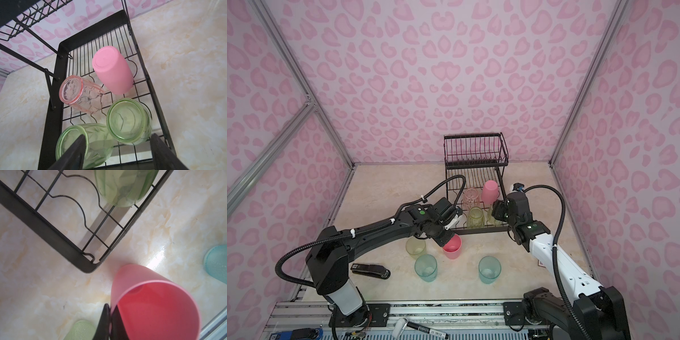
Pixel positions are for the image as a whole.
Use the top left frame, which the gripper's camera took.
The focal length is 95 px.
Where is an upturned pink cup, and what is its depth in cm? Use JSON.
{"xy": [112, 73], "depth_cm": 18.4}
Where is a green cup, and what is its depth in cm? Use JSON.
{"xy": [99, 139], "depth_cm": 17.5}
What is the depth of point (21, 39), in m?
0.464
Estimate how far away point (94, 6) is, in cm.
37.8
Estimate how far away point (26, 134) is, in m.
0.364
